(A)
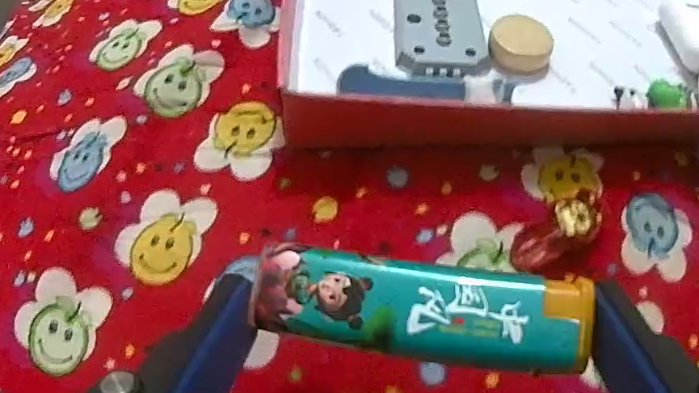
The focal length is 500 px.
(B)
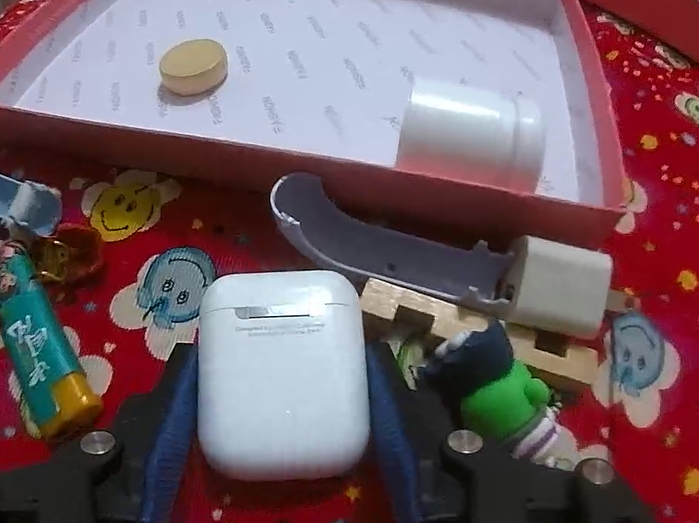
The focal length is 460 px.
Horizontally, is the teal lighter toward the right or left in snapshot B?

Left

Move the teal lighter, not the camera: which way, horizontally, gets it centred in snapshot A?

Left

